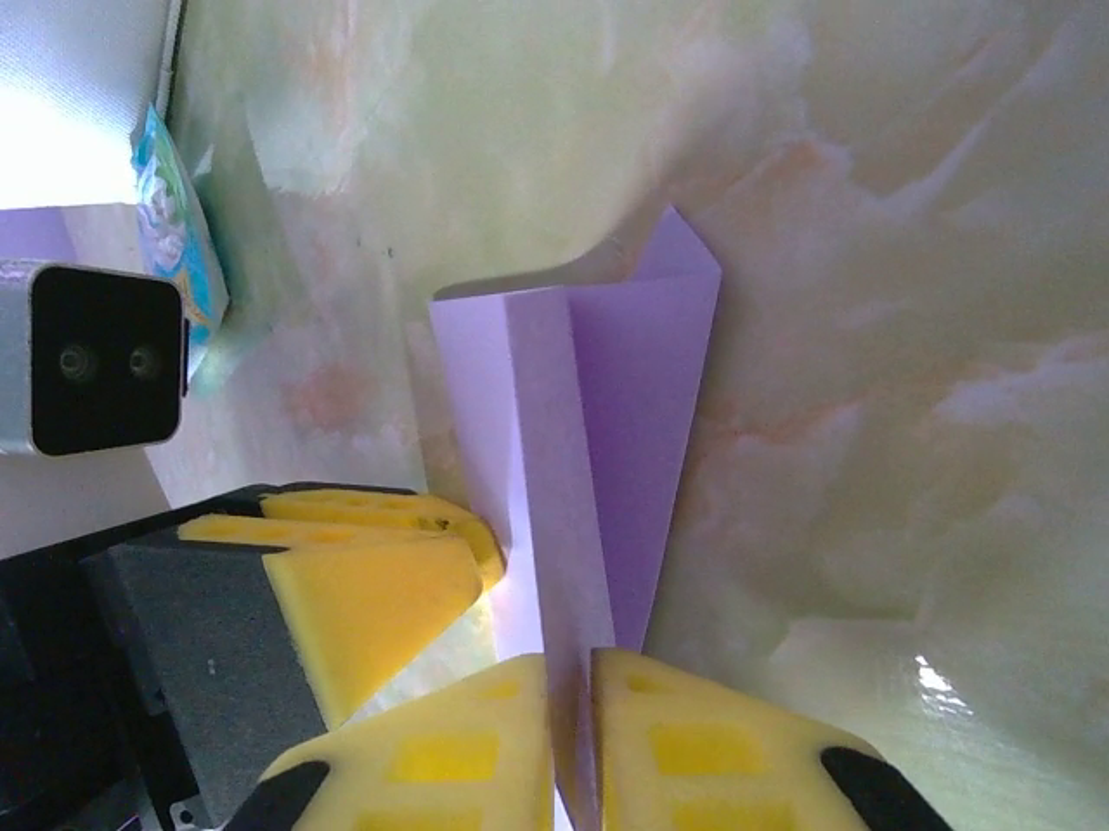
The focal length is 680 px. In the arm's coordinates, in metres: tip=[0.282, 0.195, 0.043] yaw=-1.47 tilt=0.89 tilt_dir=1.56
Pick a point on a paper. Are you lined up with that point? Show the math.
Paper: pixel (572, 381)
Where the gripper would land if lowered vertically: (716, 593)
Offset right in the image ≈ -0.015 m
Offset up in the image ≈ 0.037 m
Image right, in the arm's axes = (cos(yaw), sin(yaw)) = (cos(-1.47), sin(-1.47)) = (0.101, -0.995)
Image up, in the arm's axes = (-sin(yaw), cos(yaw)) = (0.995, 0.101)
Move = offset right × image right + offset up × image up = -0.015 × (0.101, -0.995) + 0.037 × (0.995, 0.101) = (0.035, 0.019) m
Target = tip + move = (0.282, 0.195) + (0.035, 0.019) = (0.317, 0.214) m
Length of the move = √(0.035² + 0.019²) = 0.040 m
Lined up (within 0.02 m)? 0.040 ≥ 0.02, so no
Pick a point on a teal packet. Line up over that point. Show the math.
Teal packet: pixel (175, 238)
Where the gripper would land if lowered vertically: (716, 593)
Offset right in the image ≈ -0.230 m
Offset up in the image ≈ 0.048 m
Image right, in the arm's axes = (cos(yaw), sin(yaw)) = (cos(-1.47), sin(-1.47)) = (0.101, -0.995)
Image up, in the arm's axes = (-sin(yaw), cos(yaw)) = (0.995, 0.101)
Move = offset right × image right + offset up × image up = -0.230 × (0.101, -0.995) + 0.048 × (0.995, 0.101) = (0.025, 0.234) m
Target = tip + move = (0.282, 0.195) + (0.025, 0.234) = (0.307, 0.429) m
Length of the move = √(0.025² + 0.234²) = 0.235 m
Lined up before moving (within 0.02 m)? 0.235 ≥ 0.02, so no
